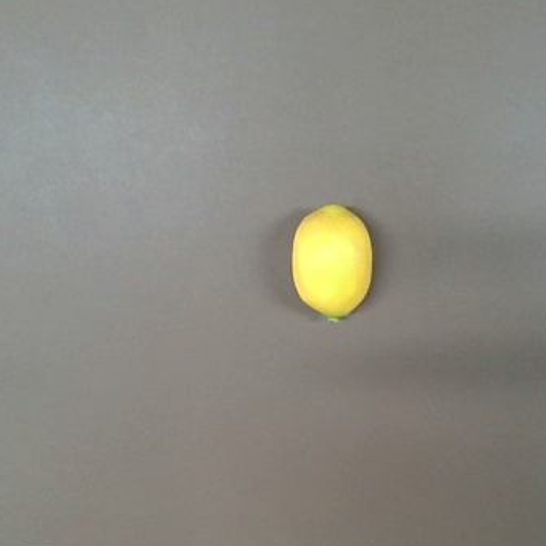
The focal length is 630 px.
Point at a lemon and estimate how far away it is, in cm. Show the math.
Position in the image: (332, 253)
Opposite edges: (332, 205), (332, 319)
Size in pixels = 319 - 205 = 114 px
True size ≈ 8.8 cm
Depth = focal length · true size / size in pixels = 630 · 8.8 / 114 = 48.6 cm
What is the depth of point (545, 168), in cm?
50.0
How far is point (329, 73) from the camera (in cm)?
48.7
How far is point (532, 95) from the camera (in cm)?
48.7
